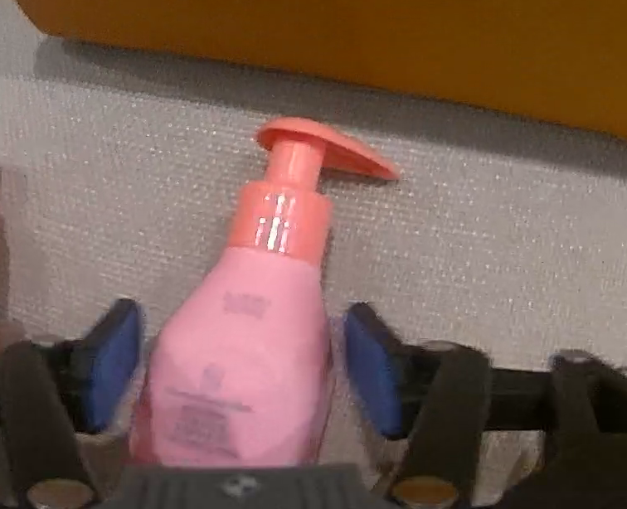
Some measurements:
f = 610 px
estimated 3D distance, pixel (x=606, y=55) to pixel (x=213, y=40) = 5 inches.
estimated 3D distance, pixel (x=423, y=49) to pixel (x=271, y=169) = 2 inches.
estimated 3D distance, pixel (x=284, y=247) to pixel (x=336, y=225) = 2 inches.
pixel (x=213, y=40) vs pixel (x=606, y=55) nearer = Pixel (x=606, y=55).
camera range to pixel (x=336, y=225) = 8 inches.
